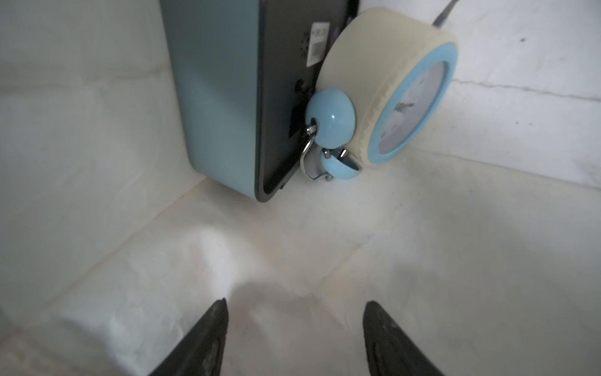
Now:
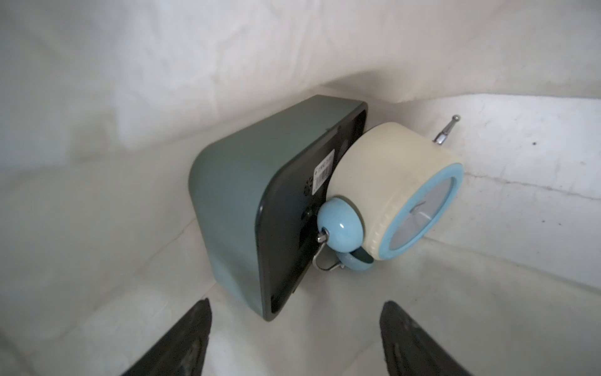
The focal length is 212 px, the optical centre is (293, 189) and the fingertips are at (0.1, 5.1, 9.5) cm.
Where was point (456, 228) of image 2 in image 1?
[438, 137]
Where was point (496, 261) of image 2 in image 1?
[473, 163]
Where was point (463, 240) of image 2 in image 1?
[444, 147]
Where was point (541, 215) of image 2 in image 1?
[516, 116]
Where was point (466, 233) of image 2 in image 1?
[448, 141]
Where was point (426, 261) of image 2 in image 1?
[410, 168]
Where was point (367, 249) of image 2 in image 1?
[356, 151]
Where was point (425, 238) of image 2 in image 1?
[410, 148]
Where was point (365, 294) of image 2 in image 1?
[352, 203]
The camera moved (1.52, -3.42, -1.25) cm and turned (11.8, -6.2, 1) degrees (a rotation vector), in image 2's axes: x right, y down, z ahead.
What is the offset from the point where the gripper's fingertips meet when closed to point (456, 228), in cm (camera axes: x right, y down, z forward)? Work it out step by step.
In image 1: (438, 137)
Lens distortion: small, but non-square pixels can throw off triangulation
Depth by eye: about 16.1 cm
Right of the camera: about 12.4 cm
Down from the camera: about 2.8 cm
From the fingertips = (right, down, depth) - fingertips = (12.4, 2.8, 16.1) - (0.1, 5.1, 9.5) = (12.3, -2.3, 6.6) cm
Is that point where the fingertips would close? no
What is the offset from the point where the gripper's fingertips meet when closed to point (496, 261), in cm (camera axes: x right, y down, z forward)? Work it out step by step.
In image 1: (473, 163)
Lens distortion: small, but non-square pixels can throw off triangulation
Depth by eye: about 14.3 cm
Right of the camera: about 13.8 cm
Down from the camera: about 4.6 cm
From the fingertips = (right, down, depth) - fingertips = (13.8, 4.6, 14.3) - (0.1, 5.1, 9.5) = (13.7, -0.5, 4.8) cm
Is that point where the fingertips would close? no
